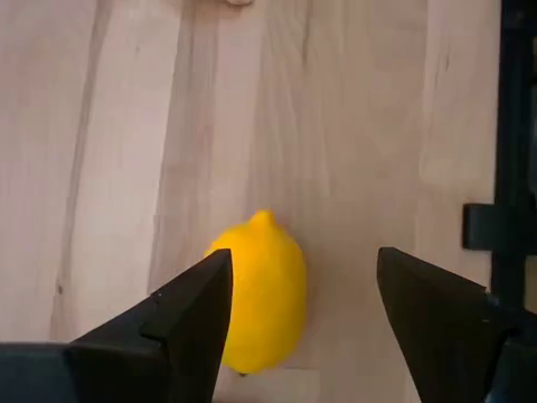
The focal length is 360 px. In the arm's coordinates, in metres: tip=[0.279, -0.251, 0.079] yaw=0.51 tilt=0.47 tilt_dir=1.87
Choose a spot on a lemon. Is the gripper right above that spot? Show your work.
Lemon: pixel (267, 322)
Where the gripper would land: (282, 261)
Offset right in the picture ≈ -0.006 m
Offset up in the picture ≈ -0.024 m
Picture right, in the arm's axes = (cos(yaw), sin(yaw)) = (cos(0.51), sin(0.51)) = (0.873, 0.488)
Picture up, in the arm's axes = (-sin(yaw), cos(yaw)) = (-0.488, 0.873)
Move = offset right × picture right + offset up × picture up = -0.006 × (0.873, 0.488) + (-0.024) × (-0.488, 0.873) = (0.006, -0.024) m
Target = tip + move = (0.279, -0.251) + (0.006, -0.024) = (0.285, -0.275) m
Length of the move = √(0.006² + (-0.024)²) = 0.025 m
Lined up (within 0.02 m)? 0.025 ≥ 0.02, so no
